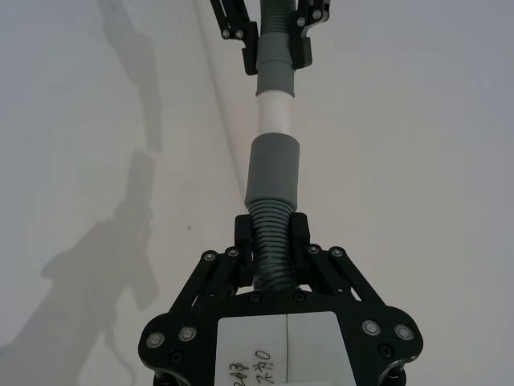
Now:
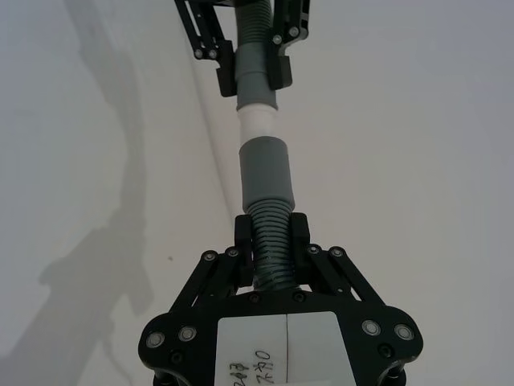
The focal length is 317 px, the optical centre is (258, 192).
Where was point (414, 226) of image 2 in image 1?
[418, 201]
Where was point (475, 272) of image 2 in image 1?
[474, 244]
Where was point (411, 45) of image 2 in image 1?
[421, 23]
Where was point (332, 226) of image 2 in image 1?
[339, 201]
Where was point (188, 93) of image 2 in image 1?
[203, 72]
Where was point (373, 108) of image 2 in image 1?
[381, 87]
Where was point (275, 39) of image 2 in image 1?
[299, 21]
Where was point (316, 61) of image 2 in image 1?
[326, 40]
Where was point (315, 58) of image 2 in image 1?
[325, 36]
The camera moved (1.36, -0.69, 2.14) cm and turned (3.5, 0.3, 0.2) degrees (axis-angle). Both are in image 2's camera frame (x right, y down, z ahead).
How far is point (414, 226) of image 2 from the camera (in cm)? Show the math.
In image 1: (418, 201)
Lens distortion: small
Corrected for the turn = (418, 201) rotated by (-3.5, -0.3, -0.2) degrees = (417, 220)
Shift in y = 220 − 226 = -6 px, too small to triangulate
Depth by eye ≈ 42.8 cm
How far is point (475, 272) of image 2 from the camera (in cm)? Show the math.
In image 1: (474, 244)
Lens distortion: small
Corrected for the turn = (474, 244) rotated by (-3.5, -0.3, -0.2) degrees = (474, 263)
Shift in y = 263 − 272 = -9 px, too small to triangulate
Depth by eye ≈ 41.2 cm
